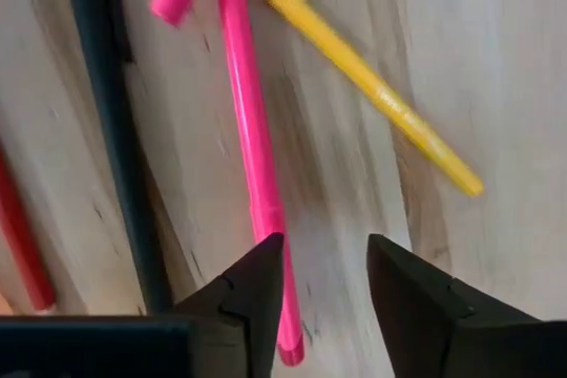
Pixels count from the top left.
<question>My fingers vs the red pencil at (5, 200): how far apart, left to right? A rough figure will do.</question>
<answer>I'd say 11 centimetres left.</answer>
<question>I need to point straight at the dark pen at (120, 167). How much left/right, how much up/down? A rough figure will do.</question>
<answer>It needs 7 centimetres left and 2 centimetres up.</answer>
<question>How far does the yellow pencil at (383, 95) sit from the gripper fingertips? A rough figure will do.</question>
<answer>6 centimetres from the fingertips.</answer>
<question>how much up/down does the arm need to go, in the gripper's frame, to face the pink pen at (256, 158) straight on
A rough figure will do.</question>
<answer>Just 3 centimetres up.</answer>
